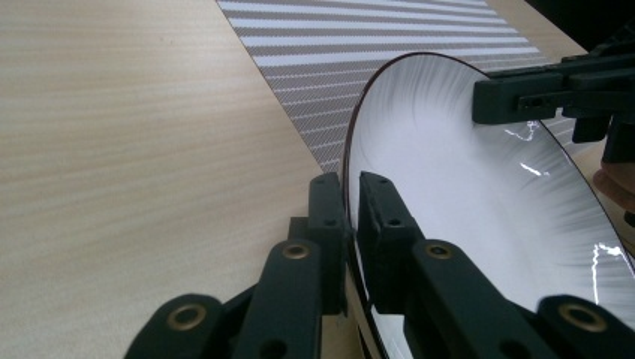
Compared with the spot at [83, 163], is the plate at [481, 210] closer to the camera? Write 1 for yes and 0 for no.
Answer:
0
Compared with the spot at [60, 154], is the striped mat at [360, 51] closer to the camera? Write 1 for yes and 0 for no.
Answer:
0
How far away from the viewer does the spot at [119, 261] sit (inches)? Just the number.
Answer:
5.2
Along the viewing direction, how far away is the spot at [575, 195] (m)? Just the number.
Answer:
0.191
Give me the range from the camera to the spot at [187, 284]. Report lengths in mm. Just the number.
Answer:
136
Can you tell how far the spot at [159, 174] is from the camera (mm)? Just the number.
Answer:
159
